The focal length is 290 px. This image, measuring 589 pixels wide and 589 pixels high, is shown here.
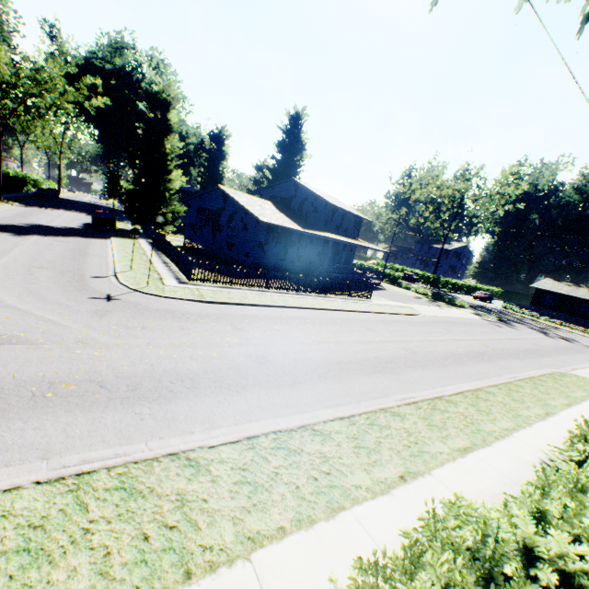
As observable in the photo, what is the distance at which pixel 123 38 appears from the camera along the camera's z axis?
161 feet

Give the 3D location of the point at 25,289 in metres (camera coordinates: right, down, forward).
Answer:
(-9.55, -0.18, 10.45)

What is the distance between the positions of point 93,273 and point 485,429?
16.9 m

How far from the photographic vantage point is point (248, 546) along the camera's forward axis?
3.81 meters

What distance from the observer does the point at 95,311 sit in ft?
32.8

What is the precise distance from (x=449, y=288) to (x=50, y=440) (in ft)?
201

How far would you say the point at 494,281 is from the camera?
78250mm

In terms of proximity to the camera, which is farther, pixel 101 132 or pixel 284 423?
pixel 101 132

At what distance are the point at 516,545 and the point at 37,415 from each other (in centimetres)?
726

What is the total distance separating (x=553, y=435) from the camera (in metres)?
8.73

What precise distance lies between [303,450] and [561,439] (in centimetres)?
827

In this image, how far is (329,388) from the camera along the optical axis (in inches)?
338

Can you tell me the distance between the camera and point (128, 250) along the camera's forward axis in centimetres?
2136

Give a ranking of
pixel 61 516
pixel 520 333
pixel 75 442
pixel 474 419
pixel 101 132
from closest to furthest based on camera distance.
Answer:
1. pixel 61 516
2. pixel 75 442
3. pixel 474 419
4. pixel 520 333
5. pixel 101 132

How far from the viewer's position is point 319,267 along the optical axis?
3281cm

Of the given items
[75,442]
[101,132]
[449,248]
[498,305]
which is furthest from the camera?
[449,248]

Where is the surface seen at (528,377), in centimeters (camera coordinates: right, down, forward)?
(1092, 388, 1373)

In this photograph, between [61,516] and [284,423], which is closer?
[61,516]

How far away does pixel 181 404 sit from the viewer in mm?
6398

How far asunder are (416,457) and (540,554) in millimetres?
2856

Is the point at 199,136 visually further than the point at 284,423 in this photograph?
Yes

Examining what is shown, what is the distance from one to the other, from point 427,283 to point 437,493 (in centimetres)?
5578

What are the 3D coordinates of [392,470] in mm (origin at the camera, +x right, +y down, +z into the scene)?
(1915, 3443, 5754)
